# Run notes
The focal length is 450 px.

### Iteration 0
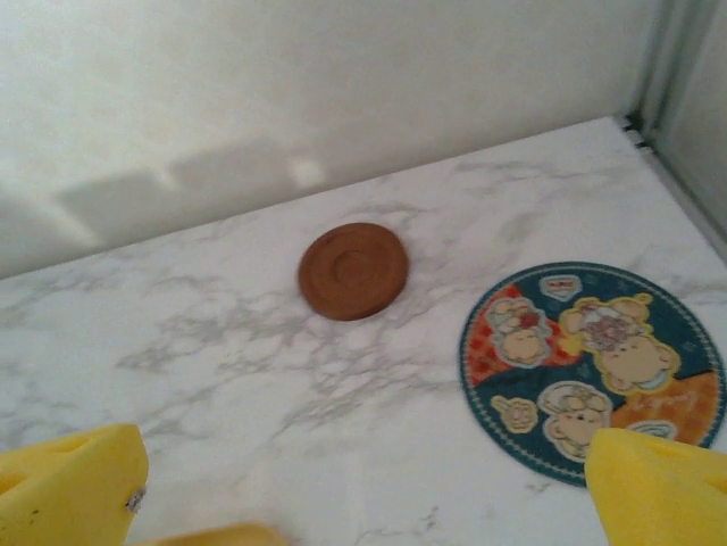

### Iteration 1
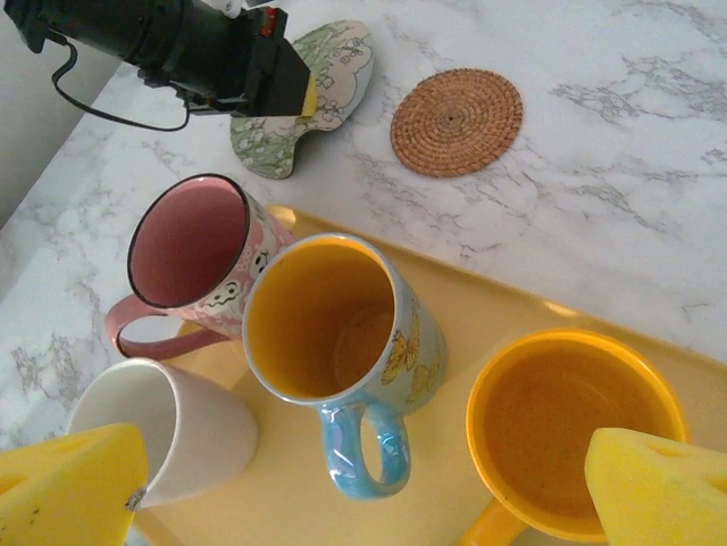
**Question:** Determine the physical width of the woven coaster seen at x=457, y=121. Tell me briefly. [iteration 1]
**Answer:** Looks like 10.9 cm.

